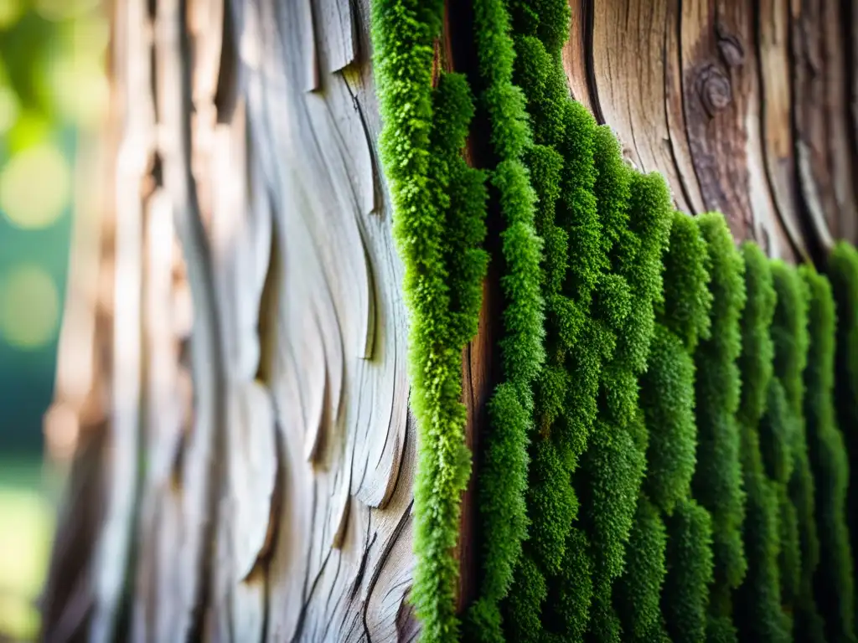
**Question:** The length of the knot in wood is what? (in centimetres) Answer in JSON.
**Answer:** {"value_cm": 2.4}

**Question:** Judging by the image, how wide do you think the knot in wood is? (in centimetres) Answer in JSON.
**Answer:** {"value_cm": 1.7}

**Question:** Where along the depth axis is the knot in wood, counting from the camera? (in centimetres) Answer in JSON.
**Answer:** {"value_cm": 29.6}

